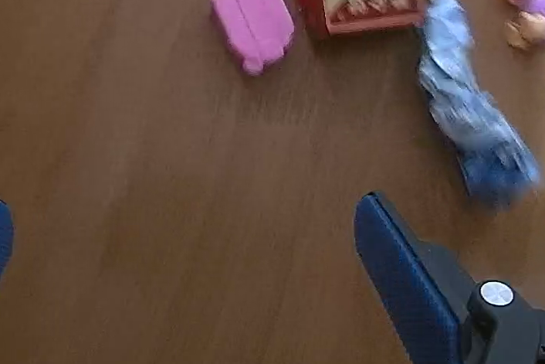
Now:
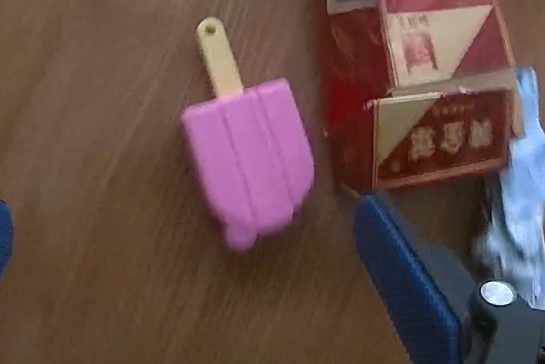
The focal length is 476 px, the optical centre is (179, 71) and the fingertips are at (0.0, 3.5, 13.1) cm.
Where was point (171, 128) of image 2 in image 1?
[206, 13]
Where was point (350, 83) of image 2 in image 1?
out of view
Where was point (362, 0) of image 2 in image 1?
out of view
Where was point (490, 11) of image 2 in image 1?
out of view
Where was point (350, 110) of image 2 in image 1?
out of view
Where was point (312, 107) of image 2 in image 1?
out of view
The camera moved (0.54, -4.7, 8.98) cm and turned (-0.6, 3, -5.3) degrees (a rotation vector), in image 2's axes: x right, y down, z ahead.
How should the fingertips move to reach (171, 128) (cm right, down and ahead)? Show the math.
Match in image 1: (206, 13)
Lens distortion: small
Corrected for the turn = (206, 13) rotated by (0.6, -3, 5.3) degrees = (187, 10)
Disparity in y = 10 - 128 = -118 px
Pixels from centre = 10 - 71 = -61 px
Depth = (focal length × move down - pixels from centre × move ahead) / disparity = (476 × (-4.7) - (-61) × 8.98) / (-118) = (-2237.2 - (-547.78)) / (-118) = -1689.42 / (-118) = 14.3 cm
Right of the camera = (x - centre x) × depth / focal length = (171 - 179) × 14.3 / 476 = -0.2 cm
Down from the camera = (y - centre y) × depth / focal length = (128 - 71) × 14.3 / 476 = 1.7 cm
From the fingertips = (right, down, depth) - fingertips = (-0.2, 1.7, 14.3) - (0.0, 3.5, 13.1) = (-0.2, -1.8, 1.2) cm
Between the fingers? no
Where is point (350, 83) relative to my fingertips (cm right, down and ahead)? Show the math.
Match in image 1: out of view, so can't triangulate
Depth ≈ 13.8 cm
Right of the camera ≈ 5.2 cm
Down from the camera ≈ 0.4 cm
From the fingertips = (right, down, depth) - fingertips = (5.2, 0.4, 13.8) - (0.0, 3.5, 13.1) = (5.2, -3.1, 0.7) cm
Between the fingers? no
